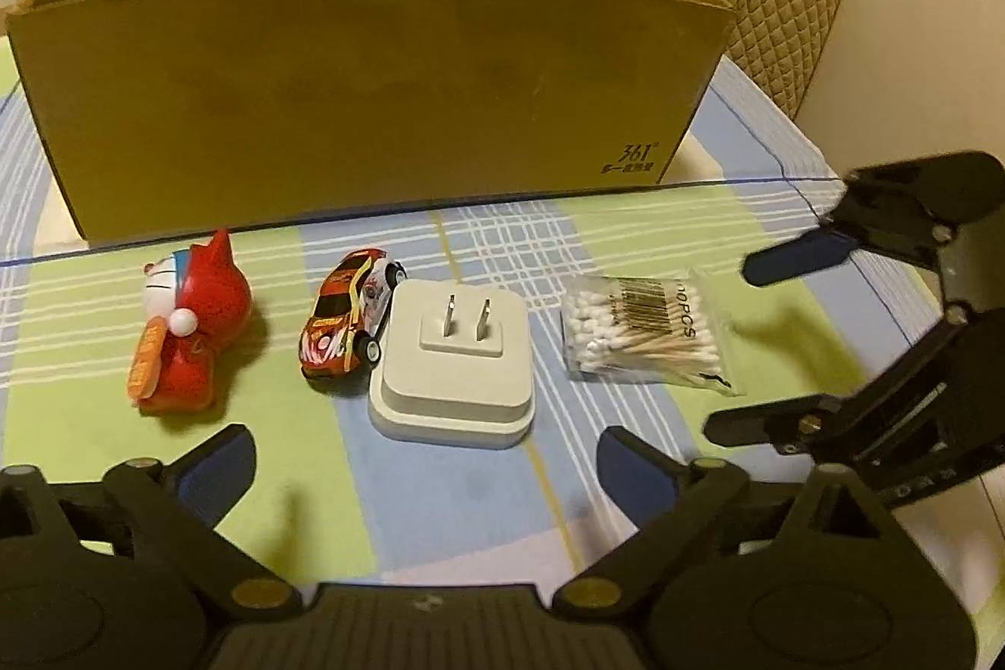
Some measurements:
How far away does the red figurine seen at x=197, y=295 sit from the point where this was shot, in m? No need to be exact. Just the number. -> 0.19
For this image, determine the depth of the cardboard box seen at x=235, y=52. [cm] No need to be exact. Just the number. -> 19
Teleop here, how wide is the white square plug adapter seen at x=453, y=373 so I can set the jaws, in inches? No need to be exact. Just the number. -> 2
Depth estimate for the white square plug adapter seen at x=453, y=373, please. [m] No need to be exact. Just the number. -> 0.21
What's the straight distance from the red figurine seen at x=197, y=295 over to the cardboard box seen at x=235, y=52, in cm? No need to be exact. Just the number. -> 9
